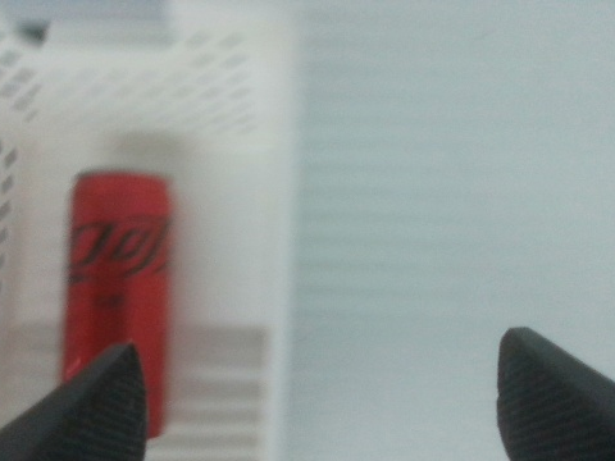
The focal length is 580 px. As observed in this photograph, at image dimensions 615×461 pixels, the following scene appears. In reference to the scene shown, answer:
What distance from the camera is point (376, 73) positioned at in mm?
403

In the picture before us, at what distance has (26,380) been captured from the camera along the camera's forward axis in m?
0.336

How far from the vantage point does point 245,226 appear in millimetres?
375

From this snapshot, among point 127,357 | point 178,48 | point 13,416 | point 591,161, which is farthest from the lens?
point 591,161

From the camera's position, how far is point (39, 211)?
0.356 meters

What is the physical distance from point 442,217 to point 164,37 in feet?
0.686

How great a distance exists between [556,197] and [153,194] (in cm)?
25.7

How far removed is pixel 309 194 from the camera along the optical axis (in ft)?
1.265

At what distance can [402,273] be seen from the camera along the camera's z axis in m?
0.374

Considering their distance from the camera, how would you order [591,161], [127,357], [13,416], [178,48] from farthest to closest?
[591,161] → [13,416] → [178,48] → [127,357]

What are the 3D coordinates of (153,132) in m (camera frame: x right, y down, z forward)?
(-0.095, -0.060, 0.360)

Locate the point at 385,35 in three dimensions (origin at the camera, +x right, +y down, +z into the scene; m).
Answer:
(0.054, -0.137, 0.408)

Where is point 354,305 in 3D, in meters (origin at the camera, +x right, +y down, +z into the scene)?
(0.030, 0.048, 0.370)

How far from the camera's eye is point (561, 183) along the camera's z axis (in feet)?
1.257

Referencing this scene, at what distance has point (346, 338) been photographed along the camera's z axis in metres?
0.366

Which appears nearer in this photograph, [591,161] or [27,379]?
[27,379]

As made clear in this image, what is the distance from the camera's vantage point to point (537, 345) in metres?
0.104

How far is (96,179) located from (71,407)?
0.210 meters

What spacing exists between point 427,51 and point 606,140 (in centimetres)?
13.4

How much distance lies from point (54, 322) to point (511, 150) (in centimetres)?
30.8

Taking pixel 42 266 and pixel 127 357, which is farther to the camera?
pixel 42 266

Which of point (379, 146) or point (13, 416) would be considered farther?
point (379, 146)

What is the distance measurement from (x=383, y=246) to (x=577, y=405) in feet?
0.960
